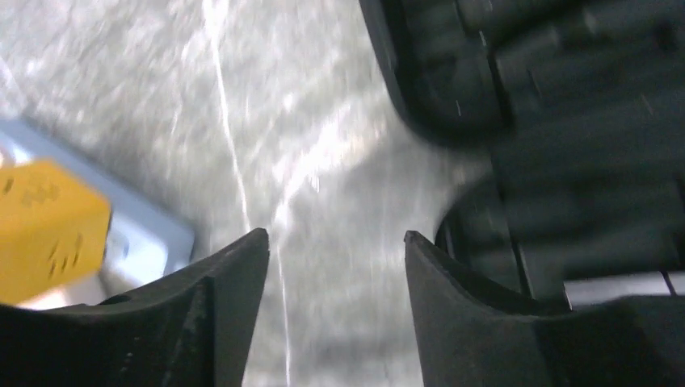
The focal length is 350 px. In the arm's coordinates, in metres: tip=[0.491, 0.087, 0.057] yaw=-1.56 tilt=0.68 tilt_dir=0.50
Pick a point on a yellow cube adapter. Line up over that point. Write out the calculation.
Yellow cube adapter: pixel (56, 211)
Spot straight below the gripper: (367, 204)
Error right in the image ≈ -0.156 m
Error up in the image ≈ -0.002 m
Image right, in the arm's axes = (cos(yaw), sin(yaw)) = (cos(-1.56), sin(-1.56)) = (0.011, -1.000)
Image up, in the arm's axes = (-sin(yaw), cos(yaw)) = (1.000, 0.011)
Move = error right × image right + error up × image up = -0.156 × (0.011, -1.000) + (-0.002) × (1.000, 0.011) = (-0.004, 0.156) m
Goal = tip + move = (0.491, 0.087) + (-0.004, 0.156) = (0.487, 0.243) m
Distance to move = √((-0.004)² + 0.156²) = 0.156 m
Lined up before moving (within 0.02 m)? 0.156 ≥ 0.02, so no
